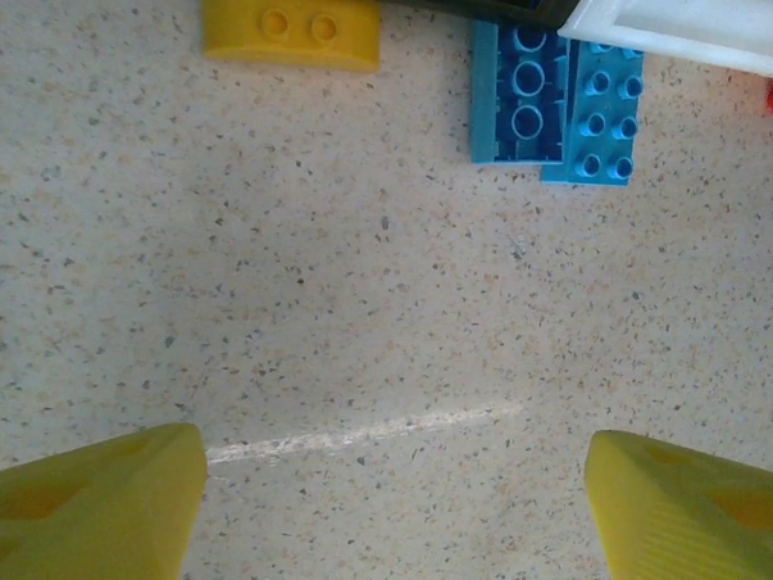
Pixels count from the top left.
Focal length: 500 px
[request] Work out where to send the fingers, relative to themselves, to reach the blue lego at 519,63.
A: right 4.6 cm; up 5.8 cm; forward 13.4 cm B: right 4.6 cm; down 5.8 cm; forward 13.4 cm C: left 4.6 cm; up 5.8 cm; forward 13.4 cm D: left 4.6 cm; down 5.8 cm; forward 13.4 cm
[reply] A: right 4.6 cm; up 5.8 cm; forward 13.4 cm
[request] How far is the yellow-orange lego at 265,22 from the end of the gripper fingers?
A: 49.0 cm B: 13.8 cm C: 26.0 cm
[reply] B: 13.8 cm
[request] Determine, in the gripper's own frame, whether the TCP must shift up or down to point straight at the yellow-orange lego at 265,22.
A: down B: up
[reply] B: up
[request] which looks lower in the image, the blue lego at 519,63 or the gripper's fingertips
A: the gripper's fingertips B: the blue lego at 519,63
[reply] A: the gripper's fingertips
